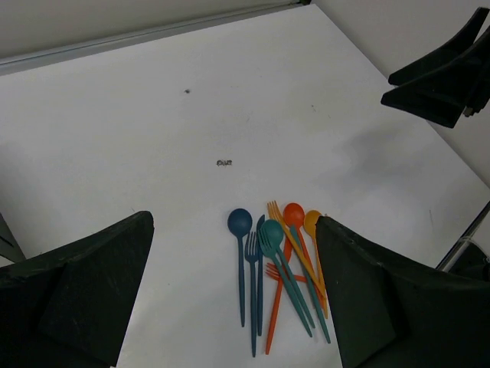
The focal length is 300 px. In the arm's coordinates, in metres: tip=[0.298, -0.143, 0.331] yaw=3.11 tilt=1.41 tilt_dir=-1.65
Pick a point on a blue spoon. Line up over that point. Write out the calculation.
Blue spoon: pixel (240, 222)
Spot straight below the gripper: (176, 307)
Gap right in the picture: about 0.083 m
Gap up in the picture: about 0.130 m
Picture right, in the arm's axes = (cos(yaw), sin(yaw)) = (cos(3.11), sin(3.11)) = (-1.000, 0.032)
Picture up, in the arm's axes = (-sin(yaw), cos(yaw)) = (-0.032, -1.000)
Move = gap right * picture right + gap up * picture up = 0.083 * (-1.000, 0.032) + 0.130 * (-0.032, -1.000) = (-0.087, -0.127) m
New position = tip + move = (0.298, -0.143) + (-0.087, -0.127) = (0.211, -0.270) m
Distance to move = sqrt((-0.087)^2 + (-0.127)^2) = 0.154 m
Lined up to begin with (within 0.02 m)? 0.154 >= 0.02, so no
